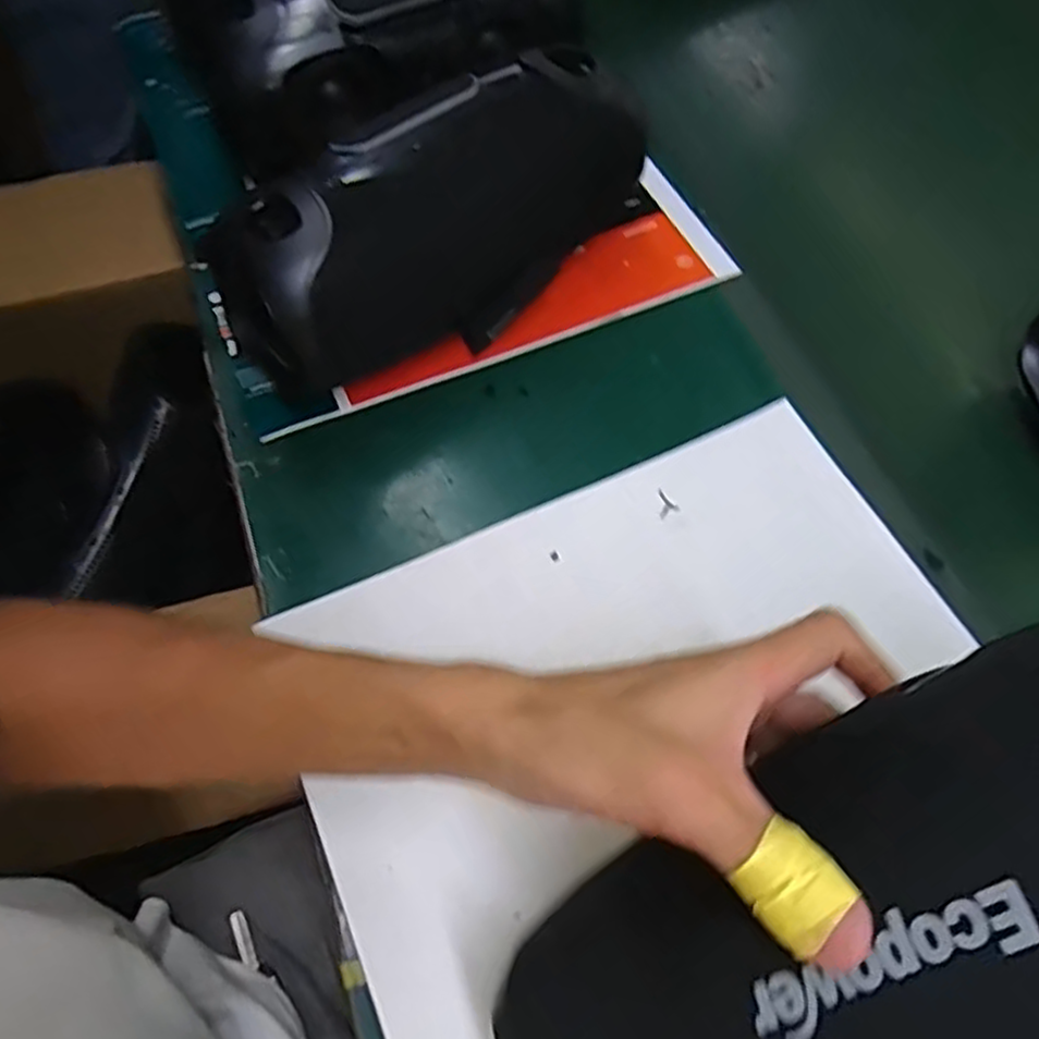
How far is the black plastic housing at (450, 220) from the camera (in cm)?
50.5
